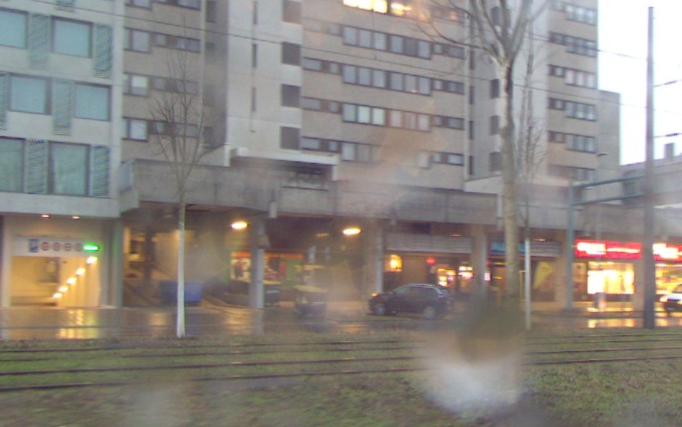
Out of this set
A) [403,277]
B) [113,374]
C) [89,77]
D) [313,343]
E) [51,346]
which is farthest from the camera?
[403,277]

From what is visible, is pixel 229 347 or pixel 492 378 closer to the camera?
pixel 492 378

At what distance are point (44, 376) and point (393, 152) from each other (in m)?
50.0

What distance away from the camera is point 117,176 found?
3602 cm

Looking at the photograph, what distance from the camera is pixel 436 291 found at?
36.1m

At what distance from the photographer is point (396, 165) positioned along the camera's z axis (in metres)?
57.5

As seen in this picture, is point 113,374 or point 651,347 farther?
point 651,347

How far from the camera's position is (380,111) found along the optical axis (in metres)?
57.4

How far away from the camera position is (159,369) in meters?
9.50

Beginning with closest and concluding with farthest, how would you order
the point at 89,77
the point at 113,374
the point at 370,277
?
the point at 113,374, the point at 89,77, the point at 370,277

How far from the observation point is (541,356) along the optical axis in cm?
1183

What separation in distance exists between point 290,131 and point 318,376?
141ft

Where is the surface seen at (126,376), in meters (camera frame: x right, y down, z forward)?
(-2.27, 1.66, 7.95)

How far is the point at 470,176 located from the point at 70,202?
33.2m

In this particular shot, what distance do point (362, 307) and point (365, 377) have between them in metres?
26.7

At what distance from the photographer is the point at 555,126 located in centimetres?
6527

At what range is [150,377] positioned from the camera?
337 inches

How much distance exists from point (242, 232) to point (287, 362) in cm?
3505

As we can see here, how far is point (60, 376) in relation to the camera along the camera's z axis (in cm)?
891

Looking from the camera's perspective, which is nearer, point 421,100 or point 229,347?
point 229,347

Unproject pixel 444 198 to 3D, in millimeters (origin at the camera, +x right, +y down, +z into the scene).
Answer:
(5942, -797, 43598)

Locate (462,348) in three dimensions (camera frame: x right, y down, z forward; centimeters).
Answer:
(213, 228, 1311)

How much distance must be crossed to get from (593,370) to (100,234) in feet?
104
